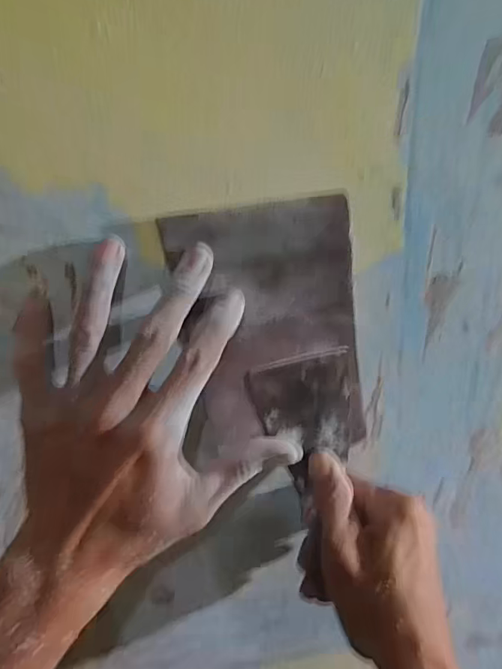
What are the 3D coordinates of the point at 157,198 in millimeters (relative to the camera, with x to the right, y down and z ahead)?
(-48, -71, 248)

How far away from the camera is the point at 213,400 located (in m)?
0.296

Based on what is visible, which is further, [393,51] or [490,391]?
[490,391]

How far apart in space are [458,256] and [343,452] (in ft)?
0.463

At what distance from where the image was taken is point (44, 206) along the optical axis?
24.4 centimetres

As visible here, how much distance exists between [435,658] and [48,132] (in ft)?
1.080

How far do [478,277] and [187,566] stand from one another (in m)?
0.278

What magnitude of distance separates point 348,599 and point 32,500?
0.180 m

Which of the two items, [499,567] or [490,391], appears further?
[499,567]

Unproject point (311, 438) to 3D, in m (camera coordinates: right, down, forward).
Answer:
(0.039, 0.066, 0.307)

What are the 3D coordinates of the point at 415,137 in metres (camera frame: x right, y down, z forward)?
(0.087, -0.104, 0.249)

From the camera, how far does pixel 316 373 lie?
0.296m

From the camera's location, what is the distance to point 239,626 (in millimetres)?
376

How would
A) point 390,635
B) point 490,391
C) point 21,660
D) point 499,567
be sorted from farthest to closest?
point 499,567
point 490,391
point 390,635
point 21,660

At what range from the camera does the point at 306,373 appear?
294 mm

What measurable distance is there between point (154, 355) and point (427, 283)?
16.4 cm

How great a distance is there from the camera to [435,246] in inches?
10.80

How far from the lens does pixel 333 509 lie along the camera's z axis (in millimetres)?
287

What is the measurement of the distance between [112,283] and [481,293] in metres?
0.217

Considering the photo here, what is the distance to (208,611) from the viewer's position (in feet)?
1.187

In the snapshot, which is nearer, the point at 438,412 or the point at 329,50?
the point at 329,50

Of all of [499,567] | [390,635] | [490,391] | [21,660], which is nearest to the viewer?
[21,660]

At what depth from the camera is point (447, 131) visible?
0.250 metres
